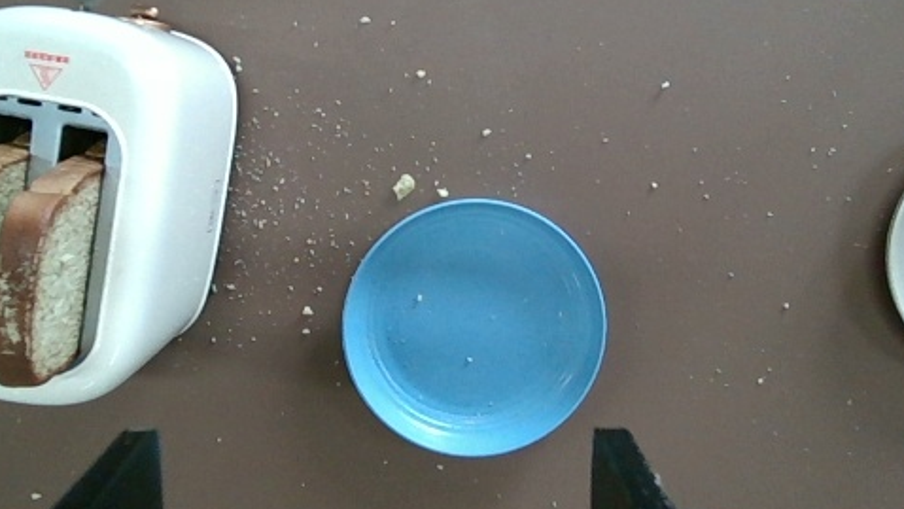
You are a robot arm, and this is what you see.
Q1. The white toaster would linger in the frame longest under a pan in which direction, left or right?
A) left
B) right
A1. A

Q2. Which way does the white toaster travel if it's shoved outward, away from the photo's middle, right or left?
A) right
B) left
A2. B

